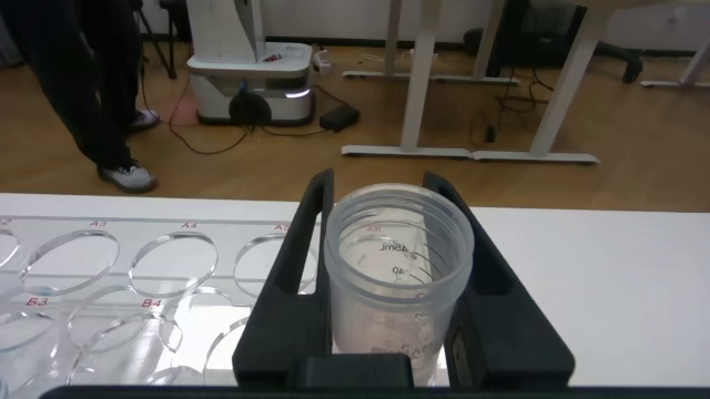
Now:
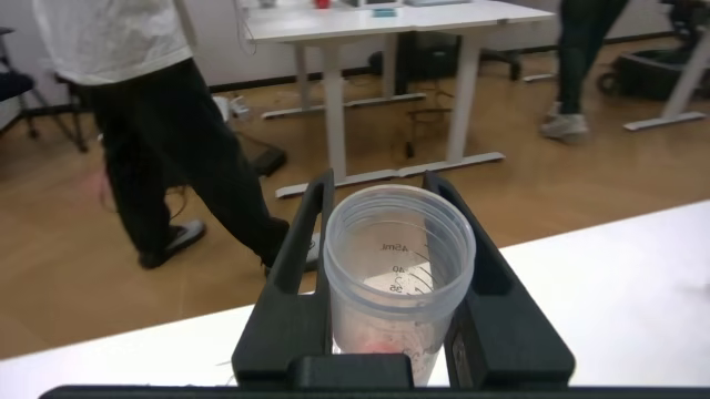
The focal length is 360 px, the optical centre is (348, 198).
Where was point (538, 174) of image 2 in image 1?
[636, 188]
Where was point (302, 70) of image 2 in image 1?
[393, 36]
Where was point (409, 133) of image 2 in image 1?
[494, 118]
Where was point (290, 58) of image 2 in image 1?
[384, 21]
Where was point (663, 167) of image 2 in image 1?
out of view
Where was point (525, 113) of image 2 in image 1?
[634, 120]
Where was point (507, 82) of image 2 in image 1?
[619, 83]
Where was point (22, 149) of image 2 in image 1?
hidden
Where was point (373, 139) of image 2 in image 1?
[452, 116]
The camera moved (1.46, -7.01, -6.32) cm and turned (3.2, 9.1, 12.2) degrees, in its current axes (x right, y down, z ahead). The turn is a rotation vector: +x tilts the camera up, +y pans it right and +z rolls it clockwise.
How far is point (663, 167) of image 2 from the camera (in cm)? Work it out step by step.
Same point in image 1: out of view, so can't triangulate
Depth ≈ 177.4 cm
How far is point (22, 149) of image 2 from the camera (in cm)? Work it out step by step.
Same point in image 1: hidden, so can't triangulate
Depth ≈ 217.8 cm
